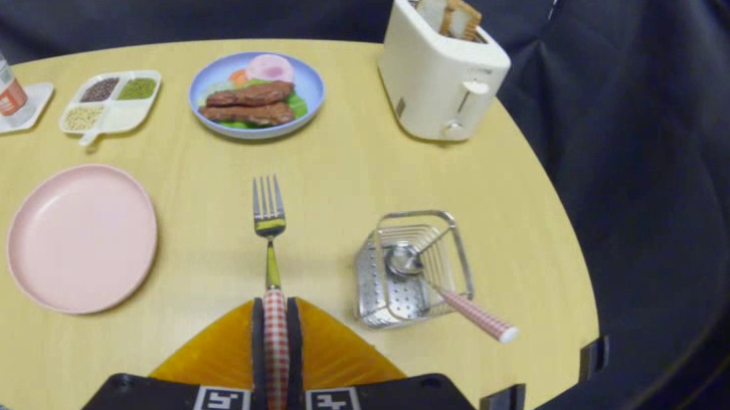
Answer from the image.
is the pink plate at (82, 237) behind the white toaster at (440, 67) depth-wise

No

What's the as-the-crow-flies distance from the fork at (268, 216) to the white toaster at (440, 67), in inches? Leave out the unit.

12.0

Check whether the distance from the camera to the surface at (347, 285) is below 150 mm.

No

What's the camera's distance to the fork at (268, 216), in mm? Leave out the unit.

180

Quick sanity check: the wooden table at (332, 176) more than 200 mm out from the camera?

Yes

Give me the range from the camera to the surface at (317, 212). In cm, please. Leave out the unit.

36.9

